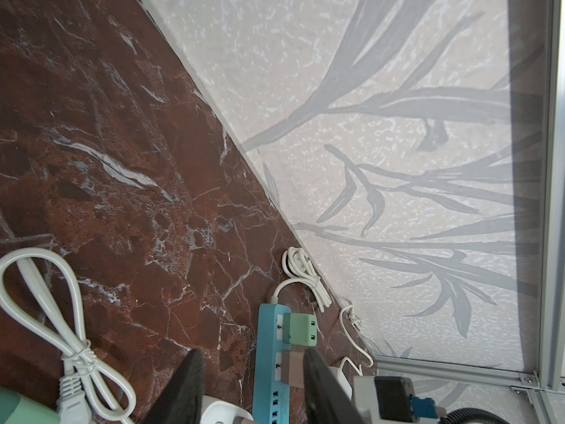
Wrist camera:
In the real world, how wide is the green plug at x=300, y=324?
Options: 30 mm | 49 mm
49 mm
